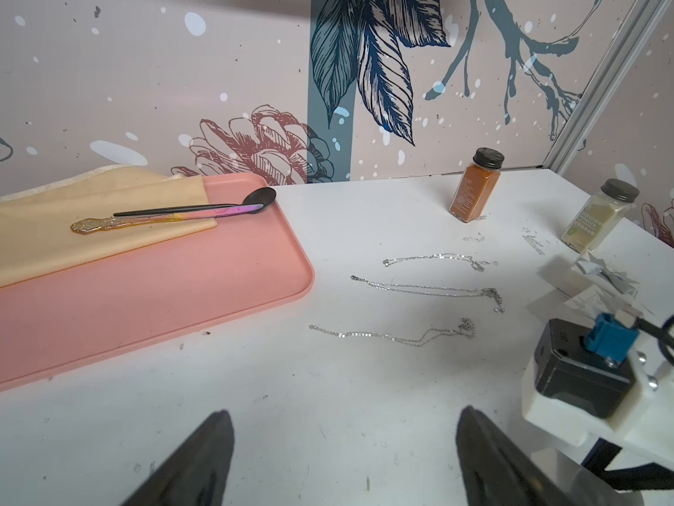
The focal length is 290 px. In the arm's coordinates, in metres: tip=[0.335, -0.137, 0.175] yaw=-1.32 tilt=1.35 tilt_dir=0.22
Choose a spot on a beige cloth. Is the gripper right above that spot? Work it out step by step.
Beige cloth: pixel (9, 241)
Going straight down, the gripper lands: below the image
Gap right in the image: about -0.350 m
Gap up in the image: about 0.219 m
Image right, in the arm's axes = (cos(yaw), sin(yaw)) = (cos(-1.32), sin(-1.32)) = (0.248, -0.969)
Image up, in the arm's axes = (-sin(yaw), cos(yaw)) = (0.969, 0.248)
Move = gap right * image right + gap up * image up = -0.350 * (0.248, -0.969) + 0.219 * (0.969, 0.248) = (0.125, 0.393) m
Goal = tip + move = (0.335, -0.137) + (0.125, 0.393) = (0.460, 0.256) m
Length of the move = sqrt(0.125^2 + 0.393^2) = 0.412 m
Lined up (within 0.02 m)? 0.412 >= 0.02, so no
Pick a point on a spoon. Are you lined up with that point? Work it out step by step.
Spoon: pixel (259, 199)
Going straight down, the gripper lands: below the image
Gap right in the image: about -0.106 m
Gap up in the image: about 0.347 m
Image right, in the arm's axes = (cos(yaw), sin(yaw)) = (cos(-1.32), sin(-1.32)) = (0.248, -0.969)
Image up, in the arm's axes = (-sin(yaw), cos(yaw)) = (0.969, 0.248)
Move = gap right * image right + gap up * image up = -0.106 * (0.248, -0.969) + 0.347 * (0.969, 0.248) = (0.310, 0.189) m
Goal = tip + move = (0.335, -0.137) + (0.310, 0.189) = (0.645, 0.052) m
Length of the move = sqrt(0.310^2 + 0.189^2) = 0.363 m
Lined up (within 0.02 m)? 0.363 >= 0.02, so no
